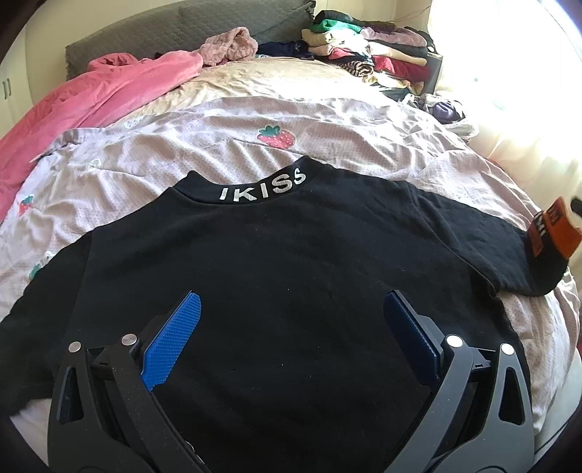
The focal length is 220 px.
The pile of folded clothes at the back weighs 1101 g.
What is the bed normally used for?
It's normally used for sleeping or resting on.
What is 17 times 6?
102
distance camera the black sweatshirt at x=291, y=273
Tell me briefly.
Estimated at 0.169 meters.
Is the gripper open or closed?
It's open.
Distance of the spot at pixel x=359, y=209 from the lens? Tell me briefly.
Around 0.217 meters.
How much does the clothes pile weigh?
1101 g
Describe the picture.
A black long-sleeved top is spread out on a bed with a patterned light sheet, with a pile of clothes behind it and an open gripper with blue pads in front.
